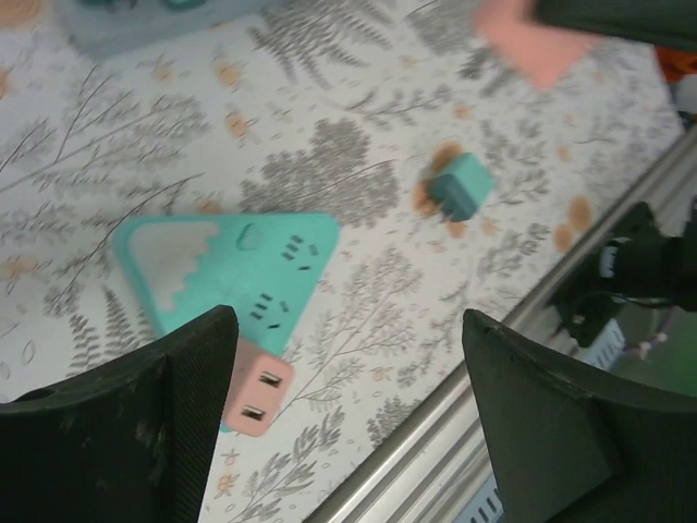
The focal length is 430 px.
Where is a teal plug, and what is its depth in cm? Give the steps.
Position in the image: (461, 187)
Opposite edges: (441, 209), (484, 166)
Span in the image = sqrt((484 - 441)^2 + (209 - 166)^2) = 61 px
Physical span ≈ 5.1 cm
Depth = focal length * physical span / span in the image = 430 * 5.1 / 61 = 36.0 cm
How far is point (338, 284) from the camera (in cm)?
32.4
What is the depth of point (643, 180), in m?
0.516
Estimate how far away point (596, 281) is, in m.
0.448
